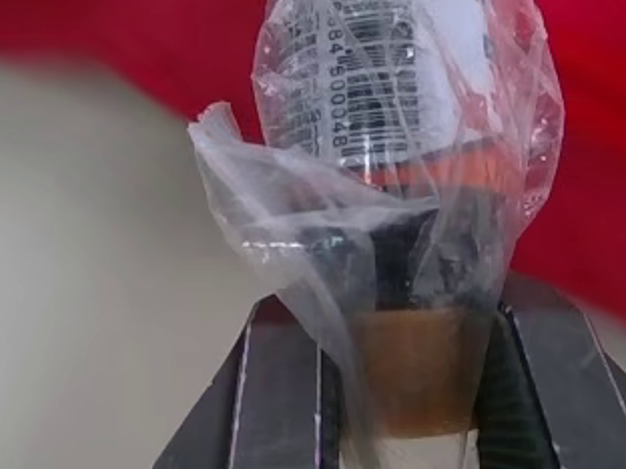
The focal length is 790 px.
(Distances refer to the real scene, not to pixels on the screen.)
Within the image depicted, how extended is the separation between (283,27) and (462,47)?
2.2 centimetres

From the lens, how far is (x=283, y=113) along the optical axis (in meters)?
0.090

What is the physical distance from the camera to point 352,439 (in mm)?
79

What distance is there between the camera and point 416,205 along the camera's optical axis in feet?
0.255

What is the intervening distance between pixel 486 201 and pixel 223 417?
0.035m

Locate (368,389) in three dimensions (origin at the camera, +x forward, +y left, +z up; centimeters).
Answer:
(7.7, -0.5, -1.5)

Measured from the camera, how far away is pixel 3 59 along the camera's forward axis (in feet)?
0.735

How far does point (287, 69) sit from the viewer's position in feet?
0.301

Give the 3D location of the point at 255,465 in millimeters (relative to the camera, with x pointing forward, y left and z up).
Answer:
(63, 5, -19)

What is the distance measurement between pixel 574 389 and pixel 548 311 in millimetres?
11

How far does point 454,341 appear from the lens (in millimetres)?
77

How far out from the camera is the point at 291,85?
90mm

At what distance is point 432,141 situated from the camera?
8.1 cm

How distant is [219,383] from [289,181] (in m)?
0.022

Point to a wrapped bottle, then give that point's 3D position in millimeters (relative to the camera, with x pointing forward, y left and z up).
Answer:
(402, 77), at (84, -9, 17)
